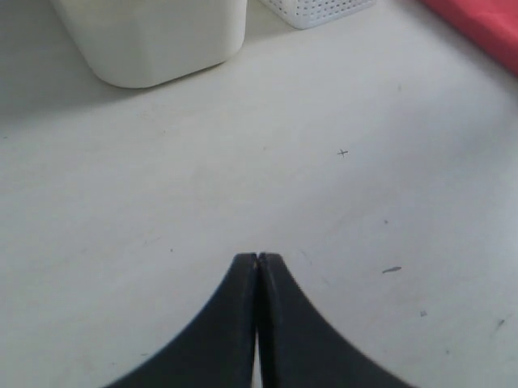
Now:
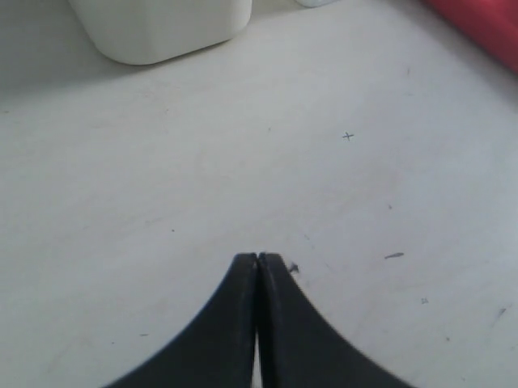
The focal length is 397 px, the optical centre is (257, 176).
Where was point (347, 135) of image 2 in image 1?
[341, 152]
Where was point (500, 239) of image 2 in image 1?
[496, 250]
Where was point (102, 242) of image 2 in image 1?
[101, 264]
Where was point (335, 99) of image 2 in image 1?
[328, 117]
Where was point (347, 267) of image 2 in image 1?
[345, 283]
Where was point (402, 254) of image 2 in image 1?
[400, 268]
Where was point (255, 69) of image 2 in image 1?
[249, 89]
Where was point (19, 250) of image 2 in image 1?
[19, 274]
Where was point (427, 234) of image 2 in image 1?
[423, 247]
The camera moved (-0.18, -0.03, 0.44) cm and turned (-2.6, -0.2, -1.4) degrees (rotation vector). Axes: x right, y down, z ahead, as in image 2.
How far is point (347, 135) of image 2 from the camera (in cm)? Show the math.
Same point in image 1: (341, 152)
Lens distortion: small
Without the rotation = (341, 152) rotated by (2.6, 0.2, 1.4) degrees = (344, 136)
Shift in x = 344 - 347 = -3 px, too small to triangulate
Estimated depth: about 31.6 cm
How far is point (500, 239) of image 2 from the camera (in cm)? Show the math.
Same point in image 1: (496, 250)
Lens distortion: small
Without the rotation = (496, 250) rotated by (2.6, 0.2, 1.4) degrees = (494, 237)
Shift in x = 494 - 500 = -6 px, too small to triangulate
Estimated depth: about 26.6 cm
